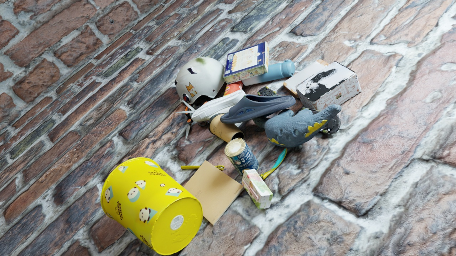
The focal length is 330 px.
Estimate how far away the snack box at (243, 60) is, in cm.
136.1
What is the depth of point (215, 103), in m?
1.250
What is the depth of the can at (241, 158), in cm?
104.5
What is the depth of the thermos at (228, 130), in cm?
120.1
